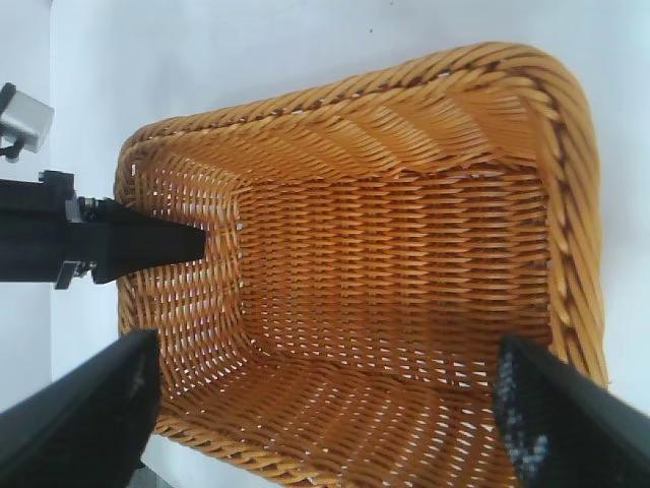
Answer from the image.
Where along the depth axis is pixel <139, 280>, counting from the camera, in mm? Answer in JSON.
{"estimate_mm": 325}

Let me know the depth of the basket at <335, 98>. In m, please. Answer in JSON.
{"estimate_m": 0.220}

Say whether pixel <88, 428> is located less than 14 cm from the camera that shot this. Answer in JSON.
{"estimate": true}

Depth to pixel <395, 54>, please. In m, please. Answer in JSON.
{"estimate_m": 0.304}

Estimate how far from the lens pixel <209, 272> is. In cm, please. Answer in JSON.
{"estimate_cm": 36.4}

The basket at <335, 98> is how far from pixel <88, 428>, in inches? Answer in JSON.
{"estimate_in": 6.5}

